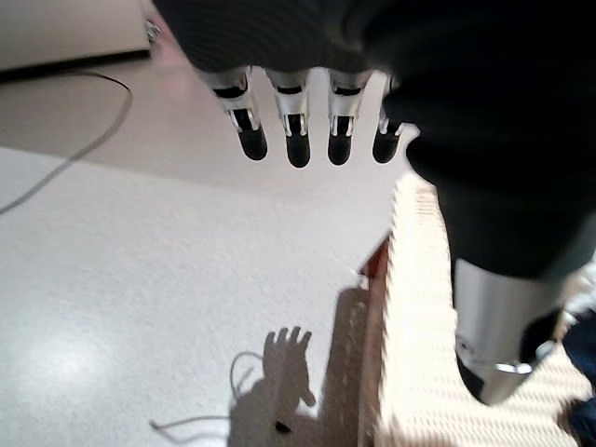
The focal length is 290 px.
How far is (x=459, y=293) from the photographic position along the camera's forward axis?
0.093 meters

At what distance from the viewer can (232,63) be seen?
0.078 m

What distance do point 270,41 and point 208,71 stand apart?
2.4cm

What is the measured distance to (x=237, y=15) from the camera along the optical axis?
0.064 m

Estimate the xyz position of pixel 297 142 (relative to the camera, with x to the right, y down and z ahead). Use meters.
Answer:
(-0.004, -0.060, 0.177)

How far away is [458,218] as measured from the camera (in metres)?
0.073

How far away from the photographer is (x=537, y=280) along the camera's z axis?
74mm

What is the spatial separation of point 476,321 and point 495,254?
0.030m

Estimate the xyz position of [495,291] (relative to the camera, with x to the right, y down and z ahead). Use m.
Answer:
(0.053, 0.014, 0.082)

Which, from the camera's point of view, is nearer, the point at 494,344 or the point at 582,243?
the point at 582,243

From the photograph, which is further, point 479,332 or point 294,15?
point 479,332

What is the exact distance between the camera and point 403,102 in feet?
0.201

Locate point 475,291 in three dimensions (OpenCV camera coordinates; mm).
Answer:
(50, 15, 86)

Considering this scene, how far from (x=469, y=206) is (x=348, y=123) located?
113mm

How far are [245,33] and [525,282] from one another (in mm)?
92

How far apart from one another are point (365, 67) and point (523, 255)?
2.53 inches

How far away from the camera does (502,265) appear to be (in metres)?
0.074

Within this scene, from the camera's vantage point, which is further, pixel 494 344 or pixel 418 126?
pixel 494 344

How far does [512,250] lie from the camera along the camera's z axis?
2.76 inches

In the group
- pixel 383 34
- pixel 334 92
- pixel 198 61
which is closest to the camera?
pixel 383 34

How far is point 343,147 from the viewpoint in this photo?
18.2 cm

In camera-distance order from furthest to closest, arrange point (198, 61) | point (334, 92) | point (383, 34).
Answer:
point (334, 92), point (198, 61), point (383, 34)

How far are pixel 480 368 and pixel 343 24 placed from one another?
11.3 cm
